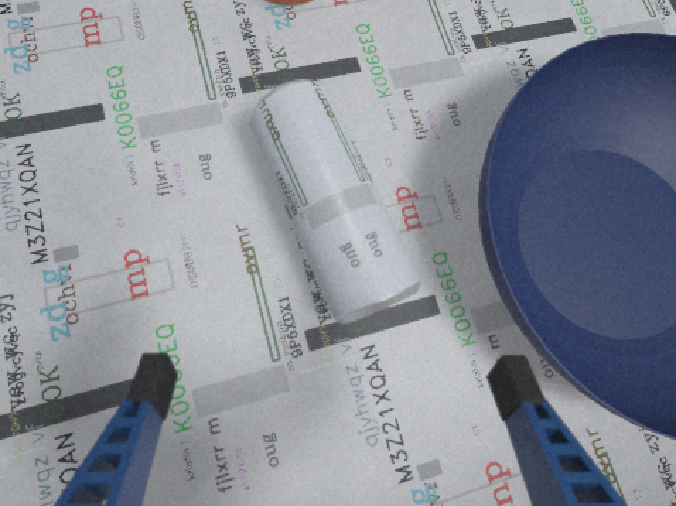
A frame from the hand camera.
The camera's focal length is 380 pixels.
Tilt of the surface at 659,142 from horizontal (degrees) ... 31
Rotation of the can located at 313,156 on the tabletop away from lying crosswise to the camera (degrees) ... 66
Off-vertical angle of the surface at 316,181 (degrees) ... 69
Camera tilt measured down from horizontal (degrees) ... 76
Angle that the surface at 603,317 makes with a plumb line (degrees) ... 90
